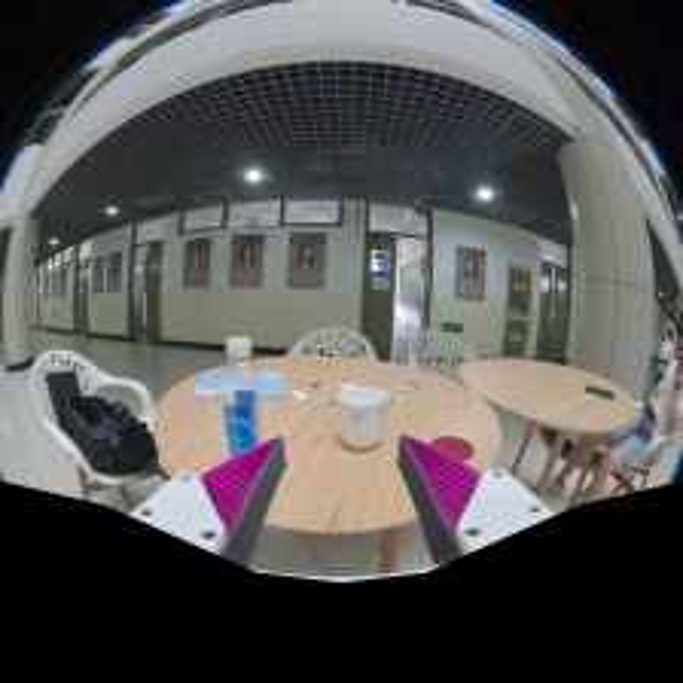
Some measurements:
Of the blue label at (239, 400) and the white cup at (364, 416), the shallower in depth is the blue label.
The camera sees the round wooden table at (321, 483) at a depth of 1.2 ft.
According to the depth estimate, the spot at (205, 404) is 1.9 ft from the camera.
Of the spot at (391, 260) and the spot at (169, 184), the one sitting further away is the spot at (391, 260).
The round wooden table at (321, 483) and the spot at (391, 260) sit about 14.3 ft from each other.
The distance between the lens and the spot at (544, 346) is 14.8 ft.
